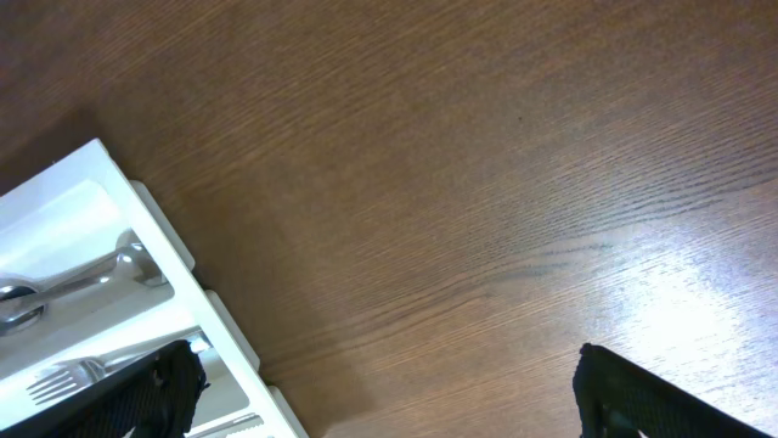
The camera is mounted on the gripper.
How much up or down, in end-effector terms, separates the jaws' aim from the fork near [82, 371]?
22.4 centimeters down
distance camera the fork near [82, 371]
38.1 centimeters
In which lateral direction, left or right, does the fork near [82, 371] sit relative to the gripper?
left
